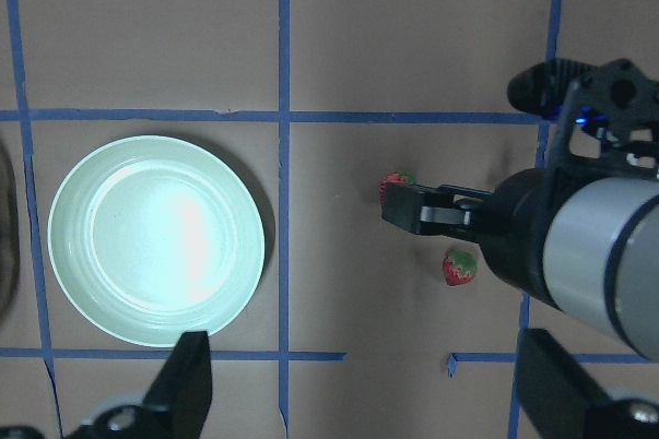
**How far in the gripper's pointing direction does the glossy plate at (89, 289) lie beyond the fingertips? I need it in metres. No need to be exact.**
0.31 m.

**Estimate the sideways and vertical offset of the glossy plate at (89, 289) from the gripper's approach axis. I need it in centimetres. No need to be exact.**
Left: 25 cm / down: 9 cm.

